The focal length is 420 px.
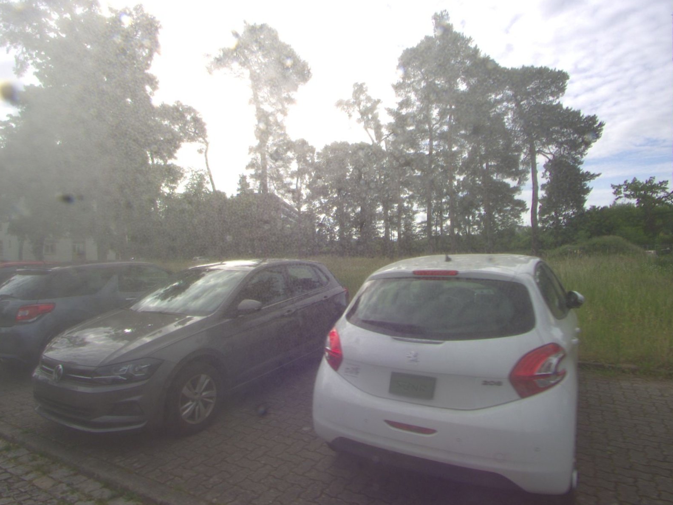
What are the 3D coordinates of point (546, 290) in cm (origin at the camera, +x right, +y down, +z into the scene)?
(143, 25, 289)

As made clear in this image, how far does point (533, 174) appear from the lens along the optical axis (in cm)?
4199

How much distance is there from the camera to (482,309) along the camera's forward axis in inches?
105

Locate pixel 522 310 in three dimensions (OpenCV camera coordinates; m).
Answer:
(1.11, 0.33, 2.52)

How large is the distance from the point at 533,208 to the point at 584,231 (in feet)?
146

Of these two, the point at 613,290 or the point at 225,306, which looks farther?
the point at 613,290

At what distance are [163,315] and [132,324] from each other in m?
0.35

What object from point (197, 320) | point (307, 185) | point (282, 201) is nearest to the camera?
point (197, 320)

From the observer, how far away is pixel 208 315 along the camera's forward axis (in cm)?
392

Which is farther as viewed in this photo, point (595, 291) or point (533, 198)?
point (533, 198)

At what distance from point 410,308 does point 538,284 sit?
0.86 m

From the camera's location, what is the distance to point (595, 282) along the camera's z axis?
986cm

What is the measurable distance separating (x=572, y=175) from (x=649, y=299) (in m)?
37.0

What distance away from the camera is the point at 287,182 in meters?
61.6

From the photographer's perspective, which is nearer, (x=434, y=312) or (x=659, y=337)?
(x=434, y=312)

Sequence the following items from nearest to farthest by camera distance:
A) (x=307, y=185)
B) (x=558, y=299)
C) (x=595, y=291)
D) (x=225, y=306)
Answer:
(x=558, y=299)
(x=225, y=306)
(x=595, y=291)
(x=307, y=185)

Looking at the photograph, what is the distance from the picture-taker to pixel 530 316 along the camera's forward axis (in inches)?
99.6

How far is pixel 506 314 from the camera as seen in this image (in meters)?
2.54

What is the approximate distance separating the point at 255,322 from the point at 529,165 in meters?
41.3

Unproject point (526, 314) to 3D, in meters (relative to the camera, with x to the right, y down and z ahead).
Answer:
(1.14, 0.36, 2.54)

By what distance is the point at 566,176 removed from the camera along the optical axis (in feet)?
139

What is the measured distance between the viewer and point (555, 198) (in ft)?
133

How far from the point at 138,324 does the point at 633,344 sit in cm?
596
